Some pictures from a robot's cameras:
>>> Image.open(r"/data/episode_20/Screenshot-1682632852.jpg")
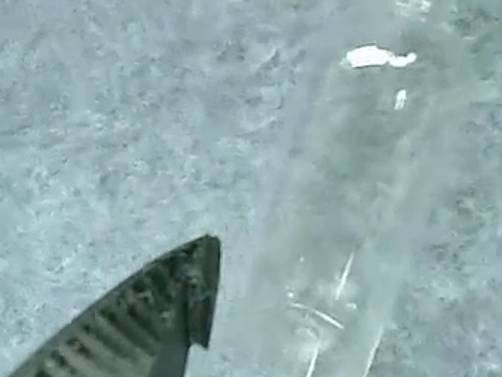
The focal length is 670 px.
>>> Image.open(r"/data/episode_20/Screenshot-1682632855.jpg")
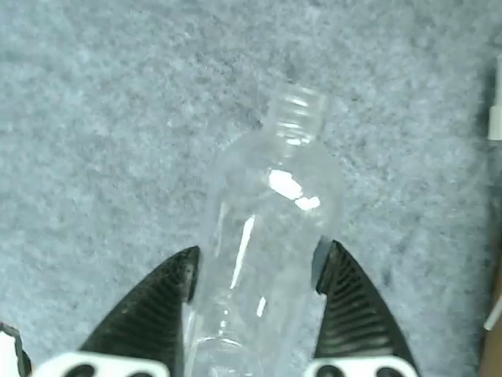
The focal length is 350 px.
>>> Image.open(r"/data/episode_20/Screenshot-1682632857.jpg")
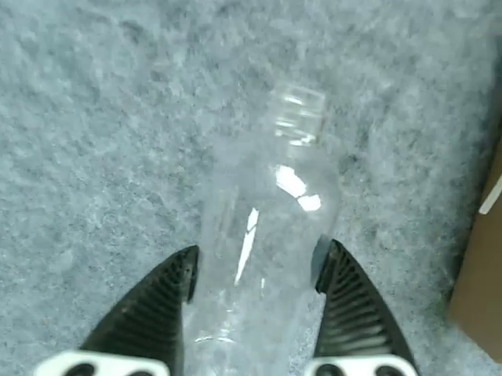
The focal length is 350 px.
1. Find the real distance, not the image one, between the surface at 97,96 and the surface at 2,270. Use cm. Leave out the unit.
9.2
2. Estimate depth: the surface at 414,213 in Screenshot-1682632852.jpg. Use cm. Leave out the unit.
19.5
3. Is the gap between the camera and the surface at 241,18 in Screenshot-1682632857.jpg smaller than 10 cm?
no
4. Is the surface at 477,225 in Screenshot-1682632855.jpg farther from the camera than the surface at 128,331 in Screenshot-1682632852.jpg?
yes
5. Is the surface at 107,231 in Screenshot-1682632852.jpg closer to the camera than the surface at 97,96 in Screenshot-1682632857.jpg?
no
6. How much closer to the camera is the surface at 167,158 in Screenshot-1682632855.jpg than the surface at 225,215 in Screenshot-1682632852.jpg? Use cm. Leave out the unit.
3.6
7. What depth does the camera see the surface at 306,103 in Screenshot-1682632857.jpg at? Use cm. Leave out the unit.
16.0
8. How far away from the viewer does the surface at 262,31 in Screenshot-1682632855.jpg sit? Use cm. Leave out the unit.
17.8
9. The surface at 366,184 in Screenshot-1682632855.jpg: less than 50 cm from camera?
yes
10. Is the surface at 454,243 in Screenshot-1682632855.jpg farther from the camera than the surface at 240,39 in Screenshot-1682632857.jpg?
yes
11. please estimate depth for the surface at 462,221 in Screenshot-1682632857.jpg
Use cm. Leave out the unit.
17.8
